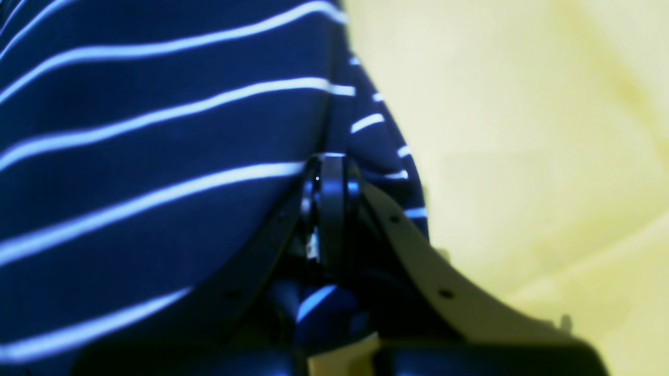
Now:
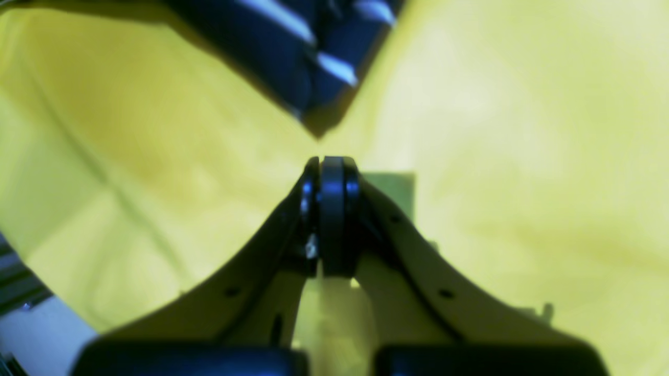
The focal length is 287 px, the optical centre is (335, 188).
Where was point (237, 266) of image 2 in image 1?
on the gripper
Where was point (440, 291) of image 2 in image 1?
on the gripper
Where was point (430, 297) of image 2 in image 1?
on the gripper
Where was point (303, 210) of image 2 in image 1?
on the gripper
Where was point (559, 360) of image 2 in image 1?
on the gripper
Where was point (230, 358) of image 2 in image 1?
on the gripper
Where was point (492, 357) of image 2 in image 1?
on the gripper
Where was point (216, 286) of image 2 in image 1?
on the gripper
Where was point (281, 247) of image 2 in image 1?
on the gripper
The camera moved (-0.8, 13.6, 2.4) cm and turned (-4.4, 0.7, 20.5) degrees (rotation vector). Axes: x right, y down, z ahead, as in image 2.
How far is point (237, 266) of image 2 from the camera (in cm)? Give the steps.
In image 1: it moves with the camera, so can't triangulate
Depth by eye ≈ 6.8 cm
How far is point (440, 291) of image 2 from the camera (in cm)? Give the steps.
In image 1: it moves with the camera, so can't triangulate
Depth by eye ≈ 6.0 cm
